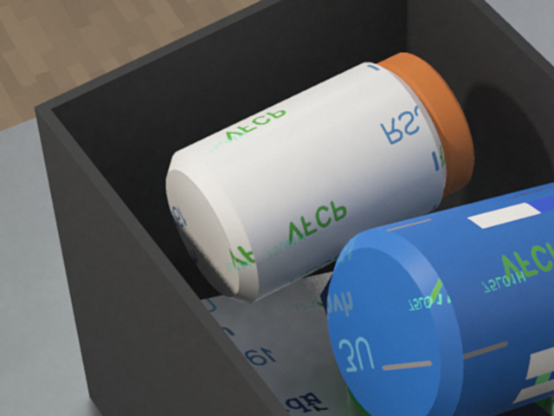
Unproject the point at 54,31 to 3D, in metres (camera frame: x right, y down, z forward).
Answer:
(-0.265, -0.210, 2.345)

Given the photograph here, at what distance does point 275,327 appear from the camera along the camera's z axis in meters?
0.95

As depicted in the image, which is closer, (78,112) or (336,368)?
(78,112)

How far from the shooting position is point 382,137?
2.734ft

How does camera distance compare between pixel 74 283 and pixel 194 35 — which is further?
pixel 74 283

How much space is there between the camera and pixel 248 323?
0.95 meters

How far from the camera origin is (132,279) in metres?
0.84

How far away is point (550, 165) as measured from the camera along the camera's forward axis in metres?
0.89

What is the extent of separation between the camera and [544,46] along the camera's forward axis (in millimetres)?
1174

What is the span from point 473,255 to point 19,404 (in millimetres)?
354

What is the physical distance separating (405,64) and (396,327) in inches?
6.04

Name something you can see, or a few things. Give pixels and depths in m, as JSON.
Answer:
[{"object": "jar", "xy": [318, 174], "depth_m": 0.822}]

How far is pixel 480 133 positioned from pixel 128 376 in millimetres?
203

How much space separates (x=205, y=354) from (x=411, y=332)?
0.306ft

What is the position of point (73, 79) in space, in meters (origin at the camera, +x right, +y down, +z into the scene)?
(-0.238, -0.150, 2.292)

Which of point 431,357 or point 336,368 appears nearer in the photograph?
point 431,357

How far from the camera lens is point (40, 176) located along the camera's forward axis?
1.12 m

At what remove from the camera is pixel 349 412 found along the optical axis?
0.88 metres
